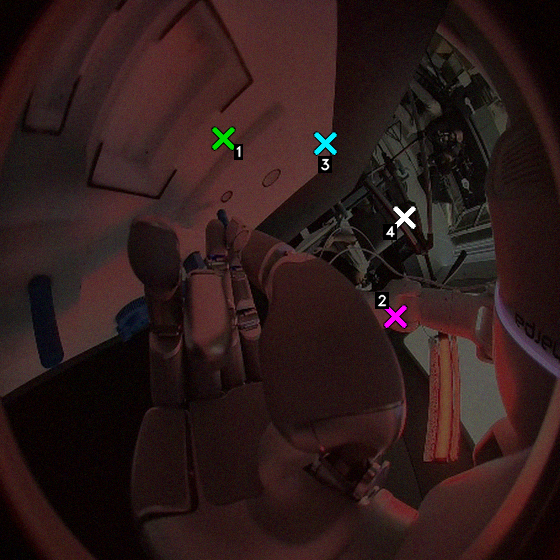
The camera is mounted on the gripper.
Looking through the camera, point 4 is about 60.3 cm away.
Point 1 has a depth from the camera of 8.7 cm.
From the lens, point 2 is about 37.7 cm away.
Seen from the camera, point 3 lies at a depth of 17.3 cm.
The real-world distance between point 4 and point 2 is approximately 45.3 cm.
